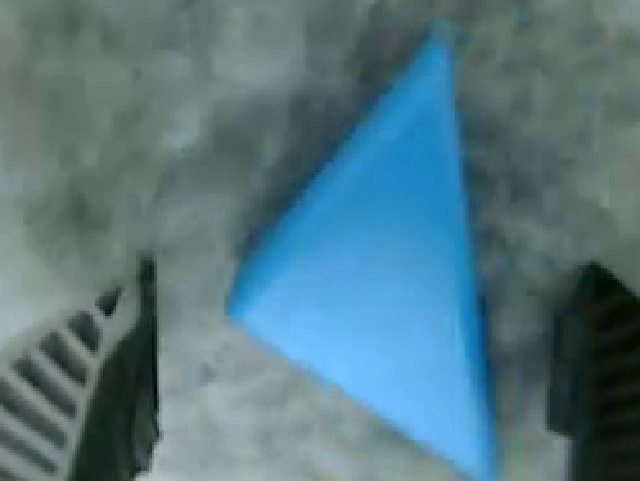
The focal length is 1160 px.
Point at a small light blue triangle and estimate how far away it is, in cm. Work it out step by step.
Location: (373, 279)
Edge pixels: (231, 288), (474, 258)
Apparent span = sqrt((474 - 231)^2 + (288 - 258)^2) = 245 px
Actual span: about 2.5 cm
Depth = focal length * actual span / apparent span = 1160 * 2.5 / 245 = 11.8 cm
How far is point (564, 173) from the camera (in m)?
0.120
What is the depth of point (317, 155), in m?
0.121
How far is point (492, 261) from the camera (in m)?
0.124
